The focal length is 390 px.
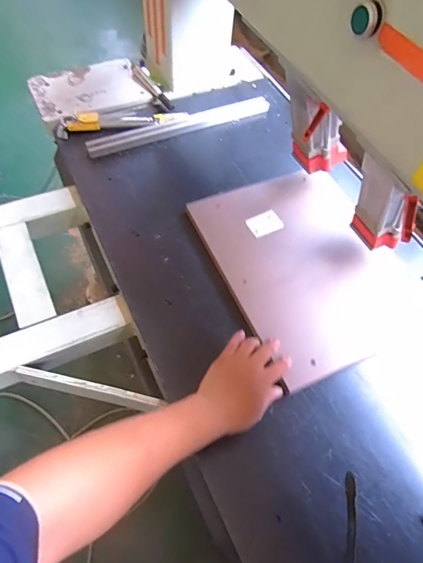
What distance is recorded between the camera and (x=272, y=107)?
0.905 metres

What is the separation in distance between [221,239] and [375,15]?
393mm

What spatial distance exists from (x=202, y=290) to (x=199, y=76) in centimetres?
56.4

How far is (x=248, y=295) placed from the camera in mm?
634

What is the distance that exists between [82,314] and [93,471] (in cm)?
34.2

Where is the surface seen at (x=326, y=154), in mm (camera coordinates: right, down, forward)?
(198, -219, 663)

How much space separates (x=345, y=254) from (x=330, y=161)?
16.8 centimetres

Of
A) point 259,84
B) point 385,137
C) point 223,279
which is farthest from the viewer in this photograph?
point 259,84

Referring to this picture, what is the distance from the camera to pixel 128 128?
828 mm

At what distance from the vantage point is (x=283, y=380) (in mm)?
562

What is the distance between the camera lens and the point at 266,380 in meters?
0.524

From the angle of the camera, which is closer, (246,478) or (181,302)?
(246,478)

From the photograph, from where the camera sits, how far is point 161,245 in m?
0.686

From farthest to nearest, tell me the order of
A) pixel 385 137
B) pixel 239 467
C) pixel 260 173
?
1. pixel 260 173
2. pixel 239 467
3. pixel 385 137

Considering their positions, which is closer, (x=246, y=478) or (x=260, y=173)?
(x=246, y=478)

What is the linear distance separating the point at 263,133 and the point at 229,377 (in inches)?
23.29

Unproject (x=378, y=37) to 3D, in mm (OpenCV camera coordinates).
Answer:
(156, -229, 363)

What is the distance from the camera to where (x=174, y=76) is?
0.866 meters

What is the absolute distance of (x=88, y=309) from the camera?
2.106 ft

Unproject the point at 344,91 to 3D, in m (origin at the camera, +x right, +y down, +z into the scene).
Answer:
(0.156, -0.222, 0.452)

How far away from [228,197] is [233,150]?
172mm

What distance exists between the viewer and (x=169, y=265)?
0.670 metres

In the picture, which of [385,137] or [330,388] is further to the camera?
[330,388]
